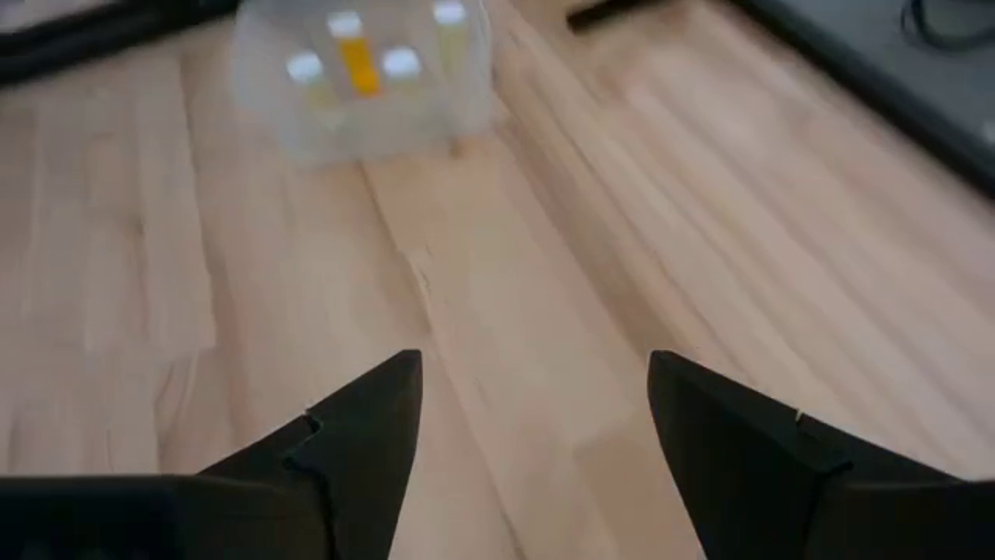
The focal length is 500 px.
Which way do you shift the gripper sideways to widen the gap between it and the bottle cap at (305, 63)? right
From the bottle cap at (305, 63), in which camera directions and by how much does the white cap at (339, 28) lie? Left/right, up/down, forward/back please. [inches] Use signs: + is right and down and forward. (0.7, -1.6, 1.0)
